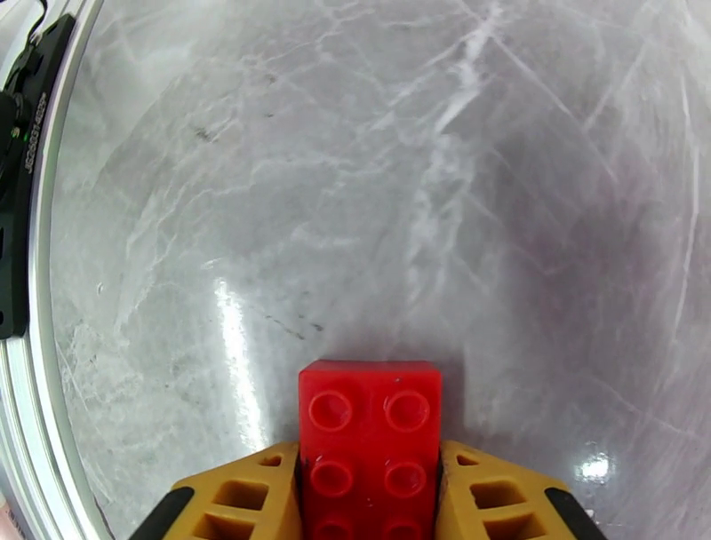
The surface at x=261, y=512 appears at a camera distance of 6 centimeters.
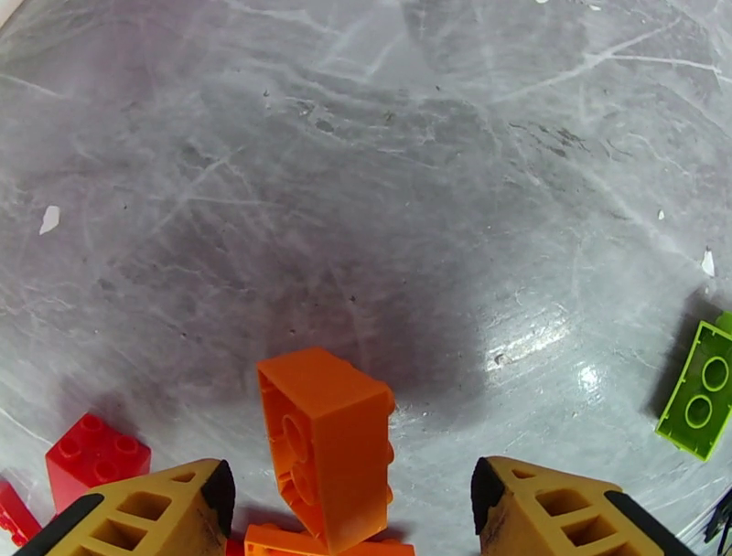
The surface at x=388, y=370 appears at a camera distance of 11 centimeters.
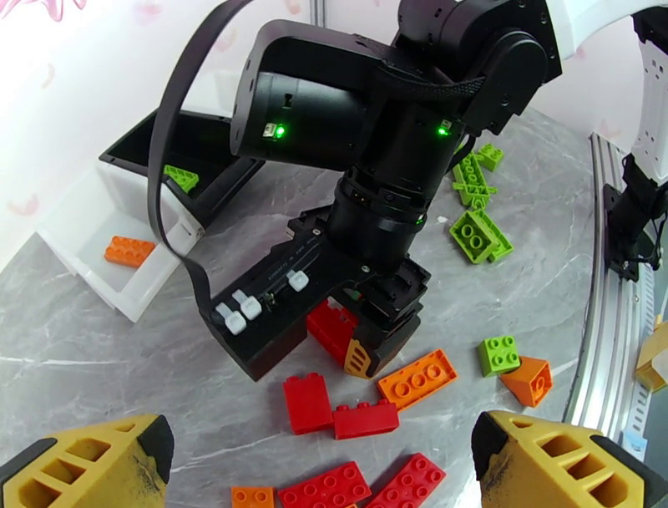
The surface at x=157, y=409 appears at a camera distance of 27 centimeters.
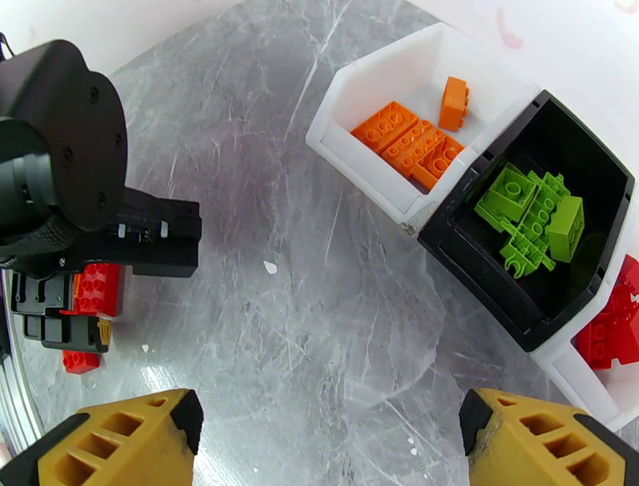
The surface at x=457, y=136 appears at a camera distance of 30 centimeters.
